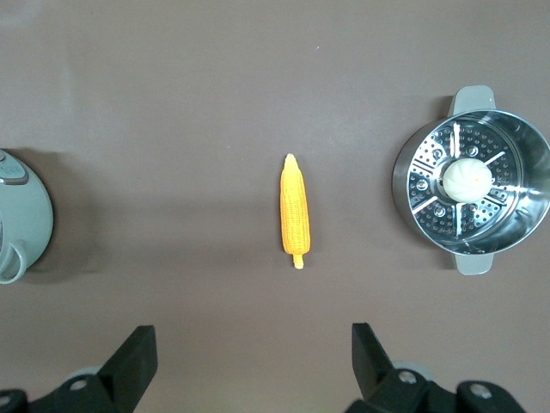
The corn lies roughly 42.5 centimeters from the fingertips.
